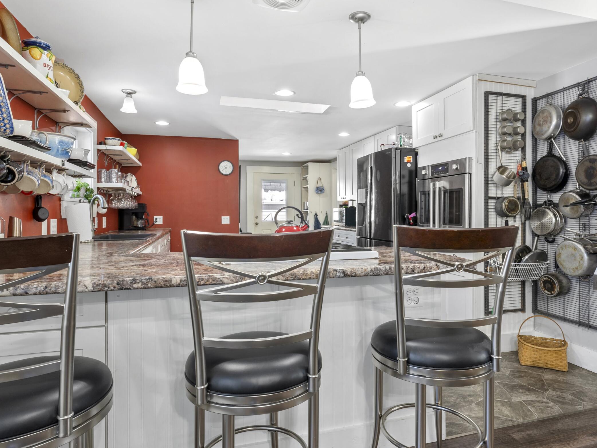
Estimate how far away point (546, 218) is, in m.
2.963
